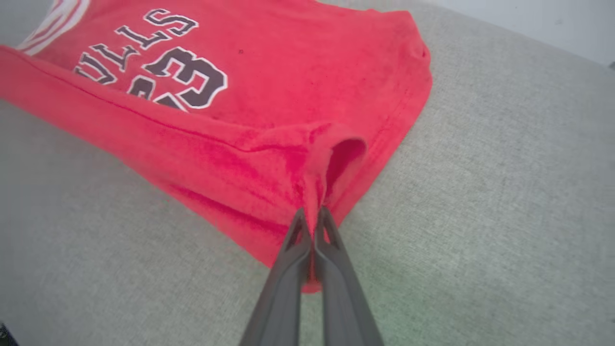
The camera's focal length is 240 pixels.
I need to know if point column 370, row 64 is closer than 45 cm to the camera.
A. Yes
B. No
A
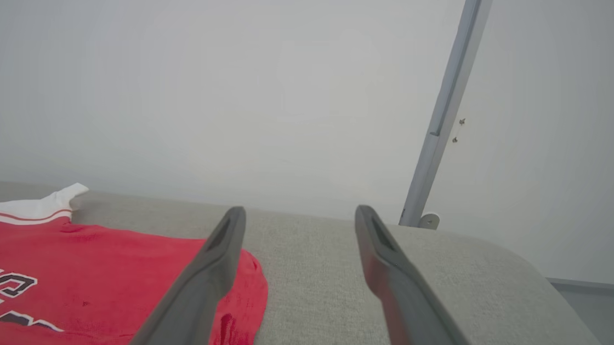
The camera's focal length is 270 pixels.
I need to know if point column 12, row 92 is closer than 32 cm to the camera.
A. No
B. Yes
A
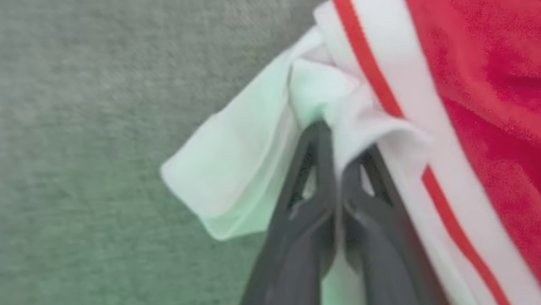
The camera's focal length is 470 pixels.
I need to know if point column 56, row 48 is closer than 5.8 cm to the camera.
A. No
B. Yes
A
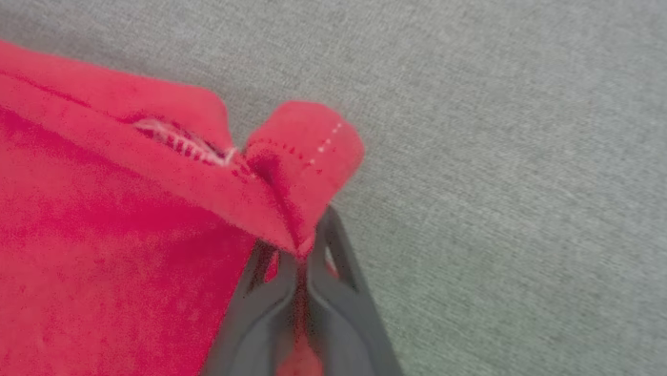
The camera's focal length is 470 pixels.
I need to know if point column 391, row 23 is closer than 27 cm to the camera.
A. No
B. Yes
B
